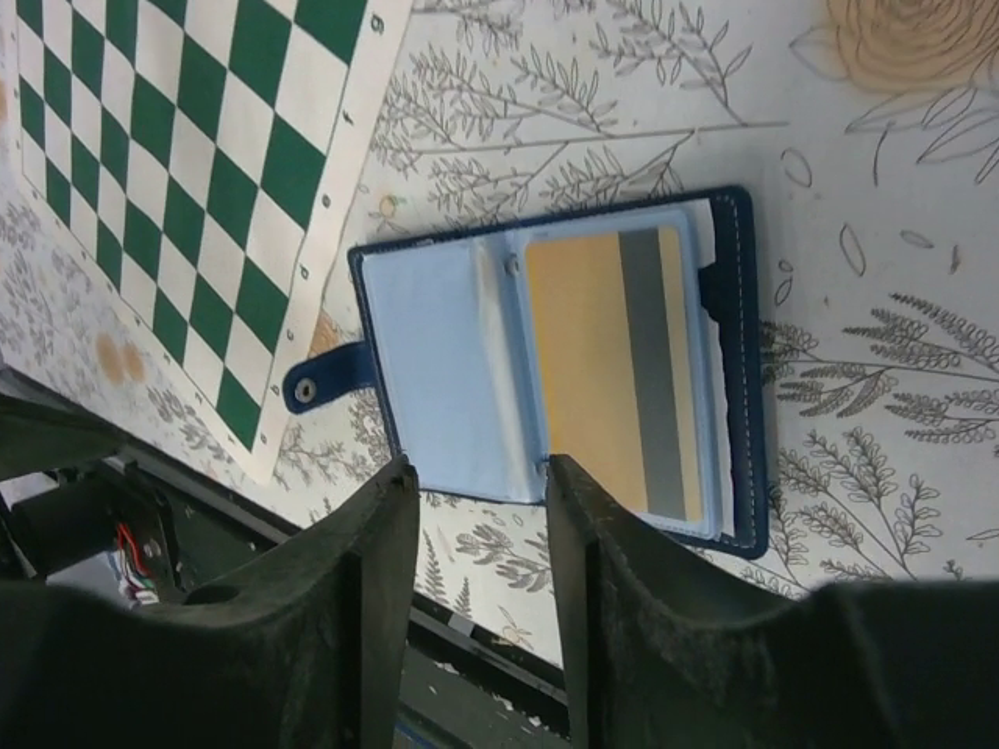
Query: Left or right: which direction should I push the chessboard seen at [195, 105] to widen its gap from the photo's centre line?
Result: Left.
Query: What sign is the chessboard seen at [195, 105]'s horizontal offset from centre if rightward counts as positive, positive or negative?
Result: Negative.
